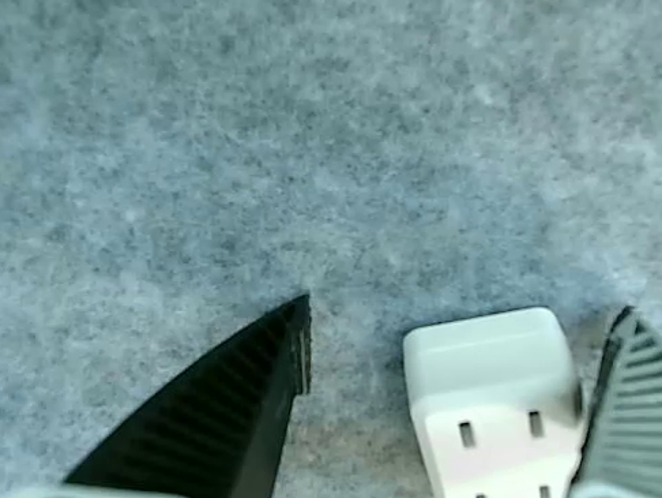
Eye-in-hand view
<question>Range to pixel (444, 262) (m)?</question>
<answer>0.11m from the camera.</answer>
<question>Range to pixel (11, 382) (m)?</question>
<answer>0.13m from the camera.</answer>
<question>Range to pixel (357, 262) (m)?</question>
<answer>0.12m from the camera.</answer>
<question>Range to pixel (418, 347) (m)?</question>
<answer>0.12m from the camera.</answer>
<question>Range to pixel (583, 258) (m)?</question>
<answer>0.11m from the camera.</answer>
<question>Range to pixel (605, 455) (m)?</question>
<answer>0.09m from the camera.</answer>
